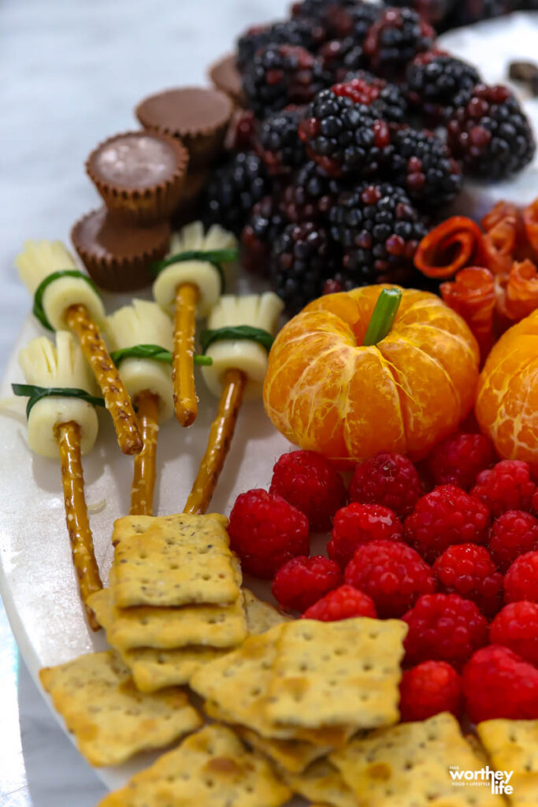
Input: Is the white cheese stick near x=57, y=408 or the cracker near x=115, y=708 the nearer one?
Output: The cracker
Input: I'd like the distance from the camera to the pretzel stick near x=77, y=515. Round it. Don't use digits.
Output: Thirty-three centimetres
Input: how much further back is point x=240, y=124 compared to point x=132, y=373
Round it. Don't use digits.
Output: Seven centimetres
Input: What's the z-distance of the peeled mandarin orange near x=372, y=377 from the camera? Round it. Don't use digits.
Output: Thirty-three centimetres
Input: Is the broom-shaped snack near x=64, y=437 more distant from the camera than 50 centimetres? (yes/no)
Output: No
